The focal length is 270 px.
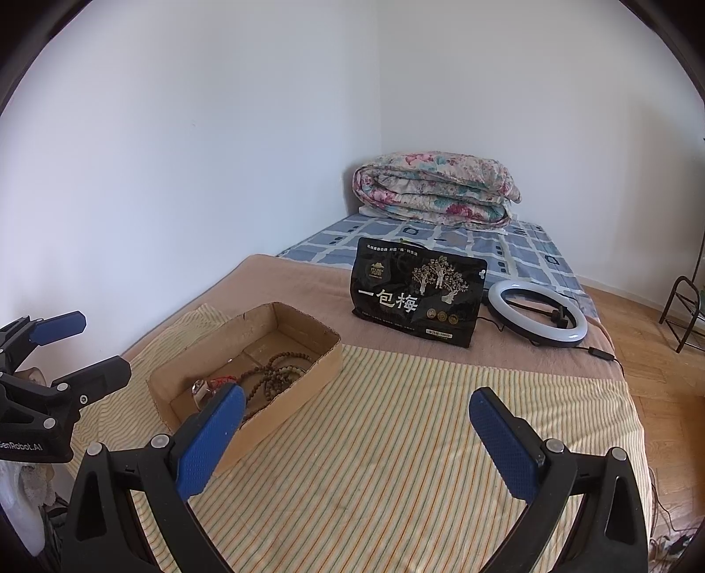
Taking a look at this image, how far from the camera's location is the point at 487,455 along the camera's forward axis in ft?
0.863

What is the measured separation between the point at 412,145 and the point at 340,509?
1671 millimetres

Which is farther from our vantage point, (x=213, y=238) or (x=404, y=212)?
(x=404, y=212)

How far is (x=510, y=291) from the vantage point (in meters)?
0.575

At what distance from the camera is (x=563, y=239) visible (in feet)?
4.108

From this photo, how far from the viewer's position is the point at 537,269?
29.41 inches

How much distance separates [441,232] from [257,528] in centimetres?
107.5

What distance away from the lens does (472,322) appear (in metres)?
0.410

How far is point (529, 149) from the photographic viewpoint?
3.609ft

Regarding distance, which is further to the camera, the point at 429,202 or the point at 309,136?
the point at 429,202

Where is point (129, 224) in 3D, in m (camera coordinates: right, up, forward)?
(-0.462, 0.169, 0.395)

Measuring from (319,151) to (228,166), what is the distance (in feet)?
1.510

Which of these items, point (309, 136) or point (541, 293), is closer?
point (541, 293)

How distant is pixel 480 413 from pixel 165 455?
4.53 inches

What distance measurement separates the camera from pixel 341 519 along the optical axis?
21.5 centimetres

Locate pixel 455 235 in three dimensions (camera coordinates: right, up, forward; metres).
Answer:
(0.403, 0.283, 1.003)

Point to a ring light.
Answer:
(538,315)

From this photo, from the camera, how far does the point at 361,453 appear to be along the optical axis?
0.936 feet
